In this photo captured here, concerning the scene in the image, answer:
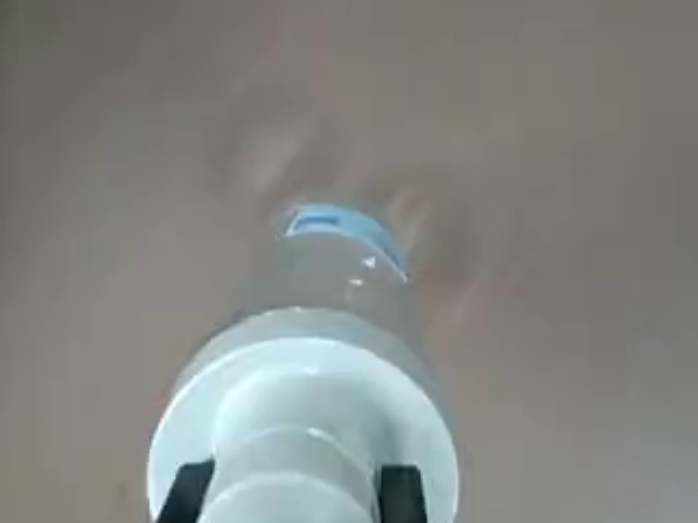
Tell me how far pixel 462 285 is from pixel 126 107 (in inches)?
7.44

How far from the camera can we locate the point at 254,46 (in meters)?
0.41

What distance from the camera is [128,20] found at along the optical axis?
15.83 inches

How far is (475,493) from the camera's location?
17.52 inches

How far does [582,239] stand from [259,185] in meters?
0.16

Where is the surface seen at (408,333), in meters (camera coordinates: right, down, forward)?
(0.014, 0.016, 0.195)

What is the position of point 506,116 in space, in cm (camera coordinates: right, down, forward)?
(7.8, -7.2, 41.2)

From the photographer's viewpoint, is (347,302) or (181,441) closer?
(181,441)

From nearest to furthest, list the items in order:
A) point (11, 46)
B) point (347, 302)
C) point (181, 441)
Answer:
1. point (181, 441)
2. point (347, 302)
3. point (11, 46)

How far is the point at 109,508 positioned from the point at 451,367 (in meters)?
0.19

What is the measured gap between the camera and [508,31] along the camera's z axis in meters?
0.41

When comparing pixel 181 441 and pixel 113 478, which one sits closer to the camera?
pixel 181 441

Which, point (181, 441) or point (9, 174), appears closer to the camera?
point (181, 441)

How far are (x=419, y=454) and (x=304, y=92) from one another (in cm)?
27.5

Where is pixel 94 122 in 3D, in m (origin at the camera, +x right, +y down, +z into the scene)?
(-0.126, -0.069, 0.410)

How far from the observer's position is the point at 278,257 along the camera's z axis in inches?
9.58

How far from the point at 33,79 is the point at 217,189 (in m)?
0.10

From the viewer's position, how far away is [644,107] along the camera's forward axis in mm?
412

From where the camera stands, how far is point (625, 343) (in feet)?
1.42

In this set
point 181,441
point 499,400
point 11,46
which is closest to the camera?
point 181,441

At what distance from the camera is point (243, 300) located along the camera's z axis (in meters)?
0.20

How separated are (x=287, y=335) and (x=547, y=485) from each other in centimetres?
32.2

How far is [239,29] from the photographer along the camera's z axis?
0.40 meters
